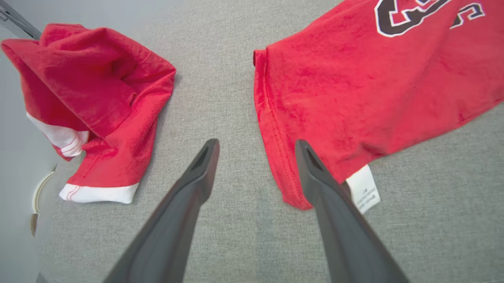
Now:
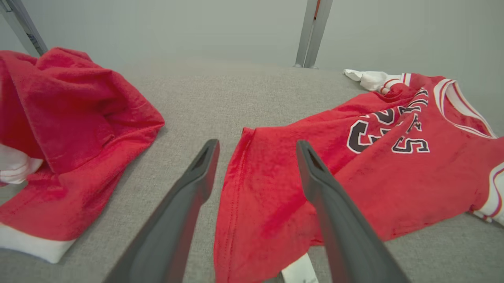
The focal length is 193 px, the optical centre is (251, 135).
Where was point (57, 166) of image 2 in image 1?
[99, 130]
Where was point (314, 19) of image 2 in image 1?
out of view
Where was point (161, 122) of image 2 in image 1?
[172, 70]
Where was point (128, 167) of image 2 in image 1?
[159, 118]
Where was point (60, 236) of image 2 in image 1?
[125, 182]
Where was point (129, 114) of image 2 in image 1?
[141, 69]
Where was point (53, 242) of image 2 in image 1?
[121, 188]
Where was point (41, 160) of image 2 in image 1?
[87, 131]
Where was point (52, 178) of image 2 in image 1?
[102, 143]
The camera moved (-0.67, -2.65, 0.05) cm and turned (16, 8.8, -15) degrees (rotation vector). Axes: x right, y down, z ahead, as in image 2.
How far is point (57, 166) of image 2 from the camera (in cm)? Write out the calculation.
In image 1: (99, 130)
Lens distortion: too large to triangulate
Estimated depth: about 16.5 cm
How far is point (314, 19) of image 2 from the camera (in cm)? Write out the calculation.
In image 1: out of view, so can't triangulate
Estimated depth: about 64.3 cm
